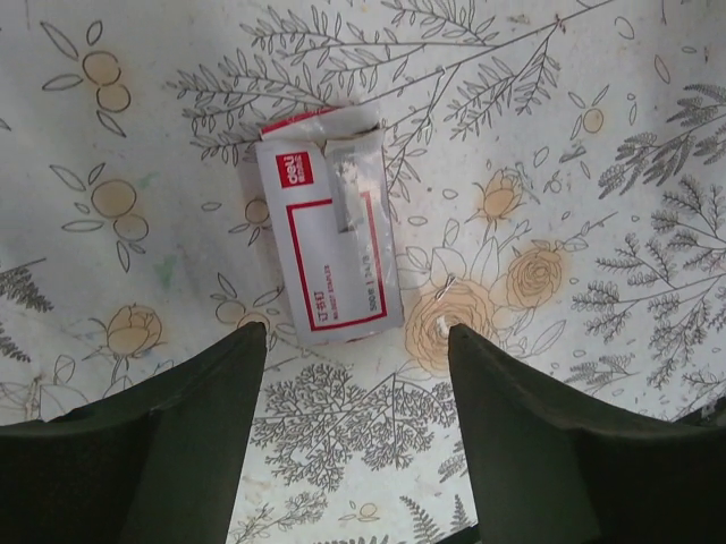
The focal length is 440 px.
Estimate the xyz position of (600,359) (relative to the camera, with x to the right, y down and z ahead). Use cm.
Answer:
(11.1, 3.9, 20.7)

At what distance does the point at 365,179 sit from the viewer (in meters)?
0.143

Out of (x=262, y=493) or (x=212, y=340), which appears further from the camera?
(x=262, y=493)

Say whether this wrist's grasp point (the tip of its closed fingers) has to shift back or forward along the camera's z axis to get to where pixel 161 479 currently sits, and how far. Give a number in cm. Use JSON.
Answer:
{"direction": "back", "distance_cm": 7.5}

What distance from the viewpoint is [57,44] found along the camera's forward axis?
120 mm

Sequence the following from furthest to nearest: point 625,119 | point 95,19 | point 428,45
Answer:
point 625,119 → point 428,45 → point 95,19

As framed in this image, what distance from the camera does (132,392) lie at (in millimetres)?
88

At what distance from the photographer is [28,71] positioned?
12.0 cm

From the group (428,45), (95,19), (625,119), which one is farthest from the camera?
(625,119)

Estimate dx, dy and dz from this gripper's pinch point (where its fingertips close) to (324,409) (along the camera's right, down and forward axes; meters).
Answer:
(-0.012, 0.034, 0.026)

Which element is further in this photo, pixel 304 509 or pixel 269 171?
pixel 304 509

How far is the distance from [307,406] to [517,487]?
10.2 centimetres

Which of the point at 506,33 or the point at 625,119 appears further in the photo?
the point at 625,119

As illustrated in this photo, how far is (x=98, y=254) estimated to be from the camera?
13.7cm

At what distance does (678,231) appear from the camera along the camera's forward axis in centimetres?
19.7

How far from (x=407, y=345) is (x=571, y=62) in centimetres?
12.2

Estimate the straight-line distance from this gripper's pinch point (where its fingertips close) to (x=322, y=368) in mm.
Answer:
29

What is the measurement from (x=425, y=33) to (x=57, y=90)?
112 millimetres

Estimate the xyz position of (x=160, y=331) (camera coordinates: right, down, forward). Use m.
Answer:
(-0.070, 0.018, 0.149)

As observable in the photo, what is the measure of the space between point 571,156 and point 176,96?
0.143 m

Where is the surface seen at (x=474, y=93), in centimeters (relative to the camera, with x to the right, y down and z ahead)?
(3.8, -6.5, 15.4)

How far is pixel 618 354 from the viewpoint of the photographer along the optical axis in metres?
0.209

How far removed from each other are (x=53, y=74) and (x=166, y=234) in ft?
0.171

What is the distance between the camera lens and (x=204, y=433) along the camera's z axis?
0.094m

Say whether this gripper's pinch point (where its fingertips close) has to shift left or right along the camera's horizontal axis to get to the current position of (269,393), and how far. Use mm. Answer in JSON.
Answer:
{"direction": "left", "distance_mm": 33}

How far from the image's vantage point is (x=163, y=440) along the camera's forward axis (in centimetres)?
7.5

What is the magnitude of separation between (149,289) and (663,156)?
0.207 metres
